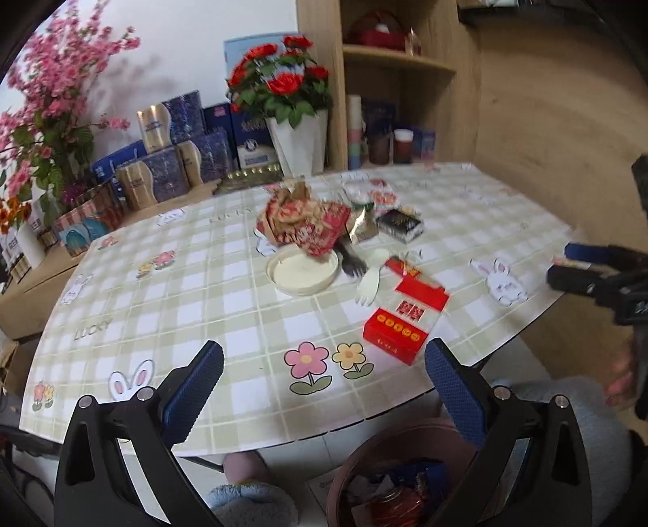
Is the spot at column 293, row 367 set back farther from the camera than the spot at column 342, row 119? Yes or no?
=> No
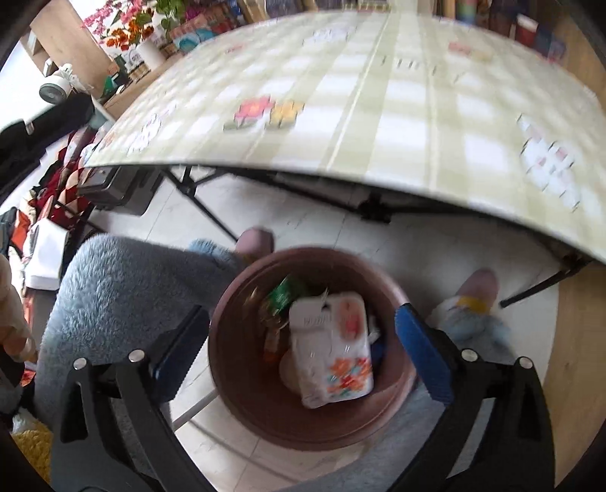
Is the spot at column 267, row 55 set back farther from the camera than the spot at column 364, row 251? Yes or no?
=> No
